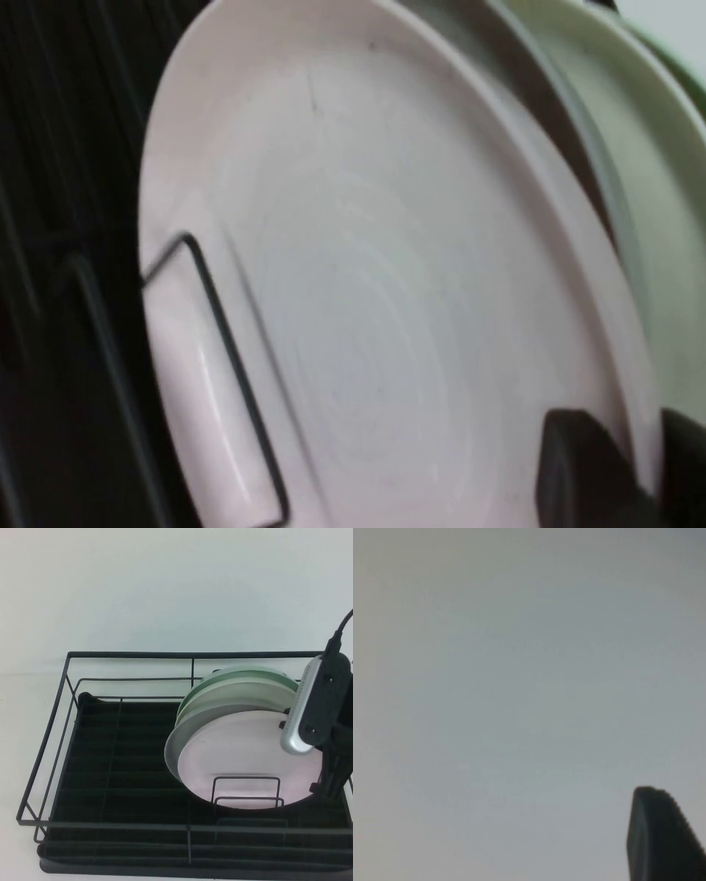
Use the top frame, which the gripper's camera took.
how far away is pixel (651, 464) from the camera in this shot
10.8 centimeters
how far away is pixel (548, 467) from the camera in this shot
11.1 centimeters
how far away is pixel (603, 475) from the camera in this shot
9.1 centimeters
how far away is pixel (550, 423) from the camera in this shot
11.1 centimeters
